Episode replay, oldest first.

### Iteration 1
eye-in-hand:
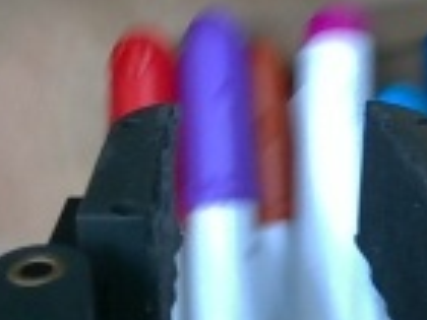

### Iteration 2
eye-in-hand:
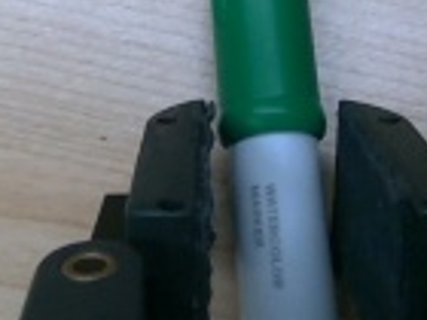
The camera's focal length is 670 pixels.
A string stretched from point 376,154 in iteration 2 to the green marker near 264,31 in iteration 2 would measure 0.9 inches.
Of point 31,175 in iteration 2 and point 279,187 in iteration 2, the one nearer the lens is point 279,187 in iteration 2.
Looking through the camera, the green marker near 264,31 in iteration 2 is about 3.5 inches away.
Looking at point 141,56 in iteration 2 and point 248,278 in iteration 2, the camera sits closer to point 248,278 in iteration 2.
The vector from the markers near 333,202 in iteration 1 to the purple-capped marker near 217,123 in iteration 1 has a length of 1.2 inches.
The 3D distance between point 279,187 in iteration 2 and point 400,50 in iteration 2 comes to 1.9 inches.
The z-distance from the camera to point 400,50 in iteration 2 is 4.7 inches.
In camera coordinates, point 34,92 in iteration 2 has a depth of 4.6 inches.
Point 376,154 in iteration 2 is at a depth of 3.1 inches.
